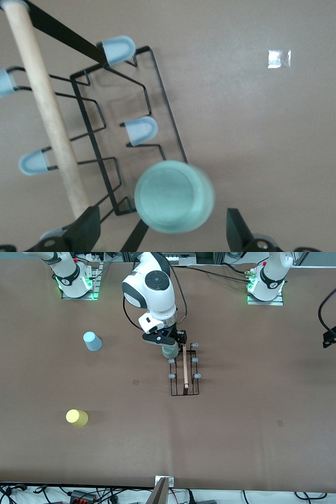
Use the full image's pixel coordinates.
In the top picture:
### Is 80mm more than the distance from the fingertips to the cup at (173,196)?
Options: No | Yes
Yes

